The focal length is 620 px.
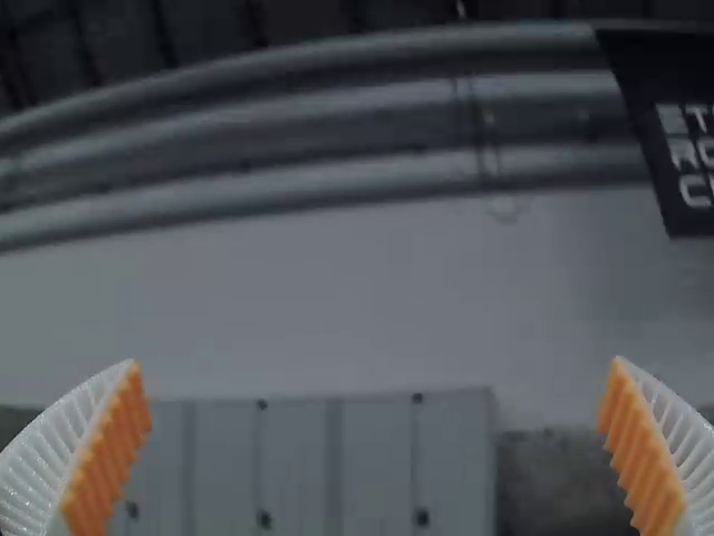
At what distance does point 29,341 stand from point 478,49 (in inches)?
192.03

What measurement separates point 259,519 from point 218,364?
4.433 ft

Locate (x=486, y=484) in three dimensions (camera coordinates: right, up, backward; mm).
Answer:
(749, -1257, -3554)

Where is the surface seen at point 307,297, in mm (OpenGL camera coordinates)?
(-440, -137, -4711)

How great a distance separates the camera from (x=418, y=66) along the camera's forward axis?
520.4 cm

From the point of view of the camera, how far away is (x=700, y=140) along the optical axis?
144.58 inches

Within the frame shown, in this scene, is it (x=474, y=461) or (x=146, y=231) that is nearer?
(x=474, y=461)

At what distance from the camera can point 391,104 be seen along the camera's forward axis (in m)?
5.16

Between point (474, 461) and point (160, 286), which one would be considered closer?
point (474, 461)

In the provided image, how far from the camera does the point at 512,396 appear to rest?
4.25m

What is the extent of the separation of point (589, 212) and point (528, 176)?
586 millimetres

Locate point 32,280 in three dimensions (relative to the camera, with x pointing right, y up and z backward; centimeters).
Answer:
(-323.5, -1.2, -519.3)

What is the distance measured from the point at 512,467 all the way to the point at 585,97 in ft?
10.40

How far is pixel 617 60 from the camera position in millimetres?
3953

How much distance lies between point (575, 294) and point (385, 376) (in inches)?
61.13

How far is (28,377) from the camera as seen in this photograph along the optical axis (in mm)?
4737

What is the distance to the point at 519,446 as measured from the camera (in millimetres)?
4143

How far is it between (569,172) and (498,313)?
136.3 centimetres

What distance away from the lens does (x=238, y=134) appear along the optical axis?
5356mm

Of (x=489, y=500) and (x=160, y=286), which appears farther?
(x=160, y=286)

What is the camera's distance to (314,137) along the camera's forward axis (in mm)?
5218
